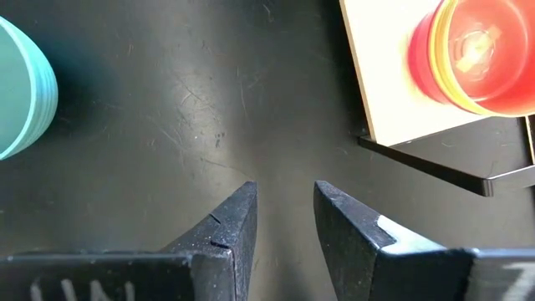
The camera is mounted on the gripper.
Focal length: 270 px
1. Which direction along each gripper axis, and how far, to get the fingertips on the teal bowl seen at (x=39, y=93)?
211 mm left, 20 mm up, 144 mm forward
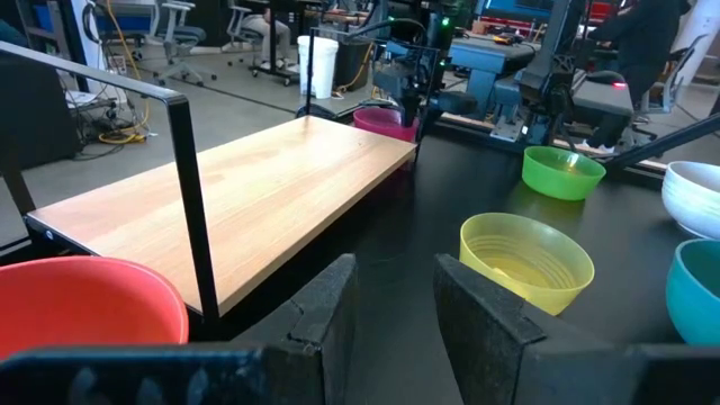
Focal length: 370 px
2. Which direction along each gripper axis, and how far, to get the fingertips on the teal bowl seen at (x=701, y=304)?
237 mm right, 103 mm down, 128 mm forward
